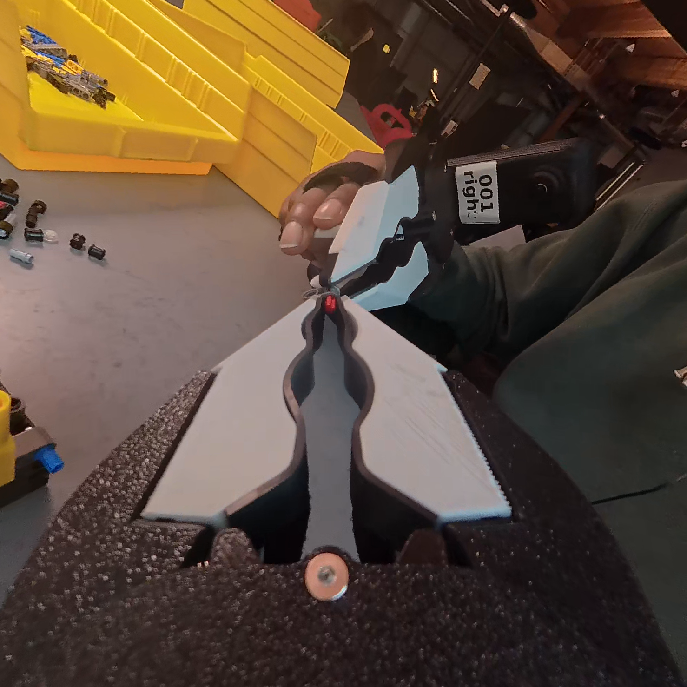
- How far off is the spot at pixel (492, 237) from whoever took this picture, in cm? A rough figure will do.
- Approx. 84 cm.
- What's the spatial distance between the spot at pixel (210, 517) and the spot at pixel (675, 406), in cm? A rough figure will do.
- Approx. 27 cm.
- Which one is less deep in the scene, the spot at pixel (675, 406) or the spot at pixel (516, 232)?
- The spot at pixel (675, 406).
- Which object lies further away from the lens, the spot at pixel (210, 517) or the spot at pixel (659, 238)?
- The spot at pixel (659, 238).
